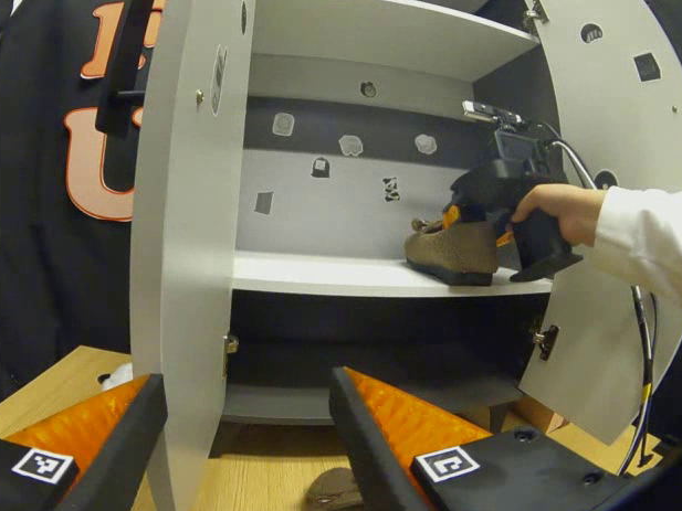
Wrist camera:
Need the farther of the point at (x=460, y=428) and the point at (x=464, y=237) from the camera. The point at (x=464, y=237)
Need the farther of the point at (x=397, y=338) and the point at (x=481, y=21) from the camera. The point at (x=397, y=338)
Could you estimate how far the point at (x=122, y=161) is from the camera? 75.6 cm
Checking: how far is the point at (x=481, y=21) from the point at (x=397, y=338)? 70.9 cm
Let me know the depth of the point at (x=97, y=325). 85.0 cm
what is distance of the point at (x=65, y=198) to the camera 74.1 cm
Work out how far the point at (x=65, y=198) is from the point at (x=464, y=237). 96.5 cm
